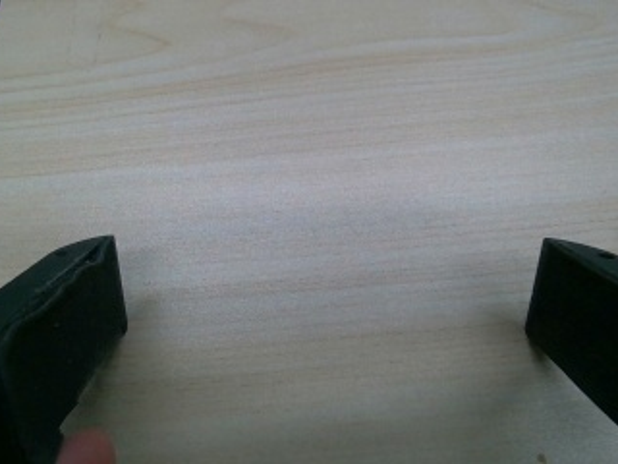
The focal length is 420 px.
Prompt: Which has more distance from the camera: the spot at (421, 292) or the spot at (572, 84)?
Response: the spot at (572, 84)

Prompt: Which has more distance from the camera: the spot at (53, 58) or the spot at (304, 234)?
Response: the spot at (53, 58)

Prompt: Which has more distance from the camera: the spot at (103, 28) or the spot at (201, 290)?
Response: the spot at (103, 28)

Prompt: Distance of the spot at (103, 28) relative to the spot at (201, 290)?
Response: 102mm

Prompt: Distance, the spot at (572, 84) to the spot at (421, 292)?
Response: 88mm

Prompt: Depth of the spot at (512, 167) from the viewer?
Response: 119mm

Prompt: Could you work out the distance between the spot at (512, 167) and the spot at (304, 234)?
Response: 62mm

